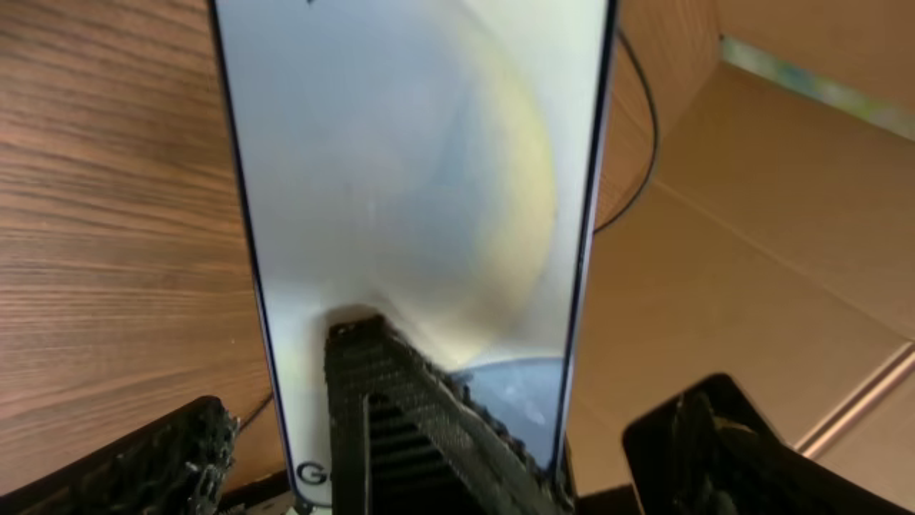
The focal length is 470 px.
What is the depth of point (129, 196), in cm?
24.4
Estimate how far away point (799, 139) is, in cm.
68.3
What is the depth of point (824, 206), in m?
0.66
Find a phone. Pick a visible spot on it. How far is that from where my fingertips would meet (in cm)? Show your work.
Where the fingertips would meet: at (454, 422), depth ≈ 9.5 cm
Phone: at (418, 106), depth ≈ 8.6 cm
Ahead = object depth − fingertip depth = 8.6 − 9.5 = -0.9 cm
Right of the fingertips ≈ -0.7 cm
Down from the fingertips ≈ -6.2 cm
Total distance = √(ahead² + right² + down²) = √((-0.9)² + (-0.7)² + (-6.2)²) = 6.3 cm
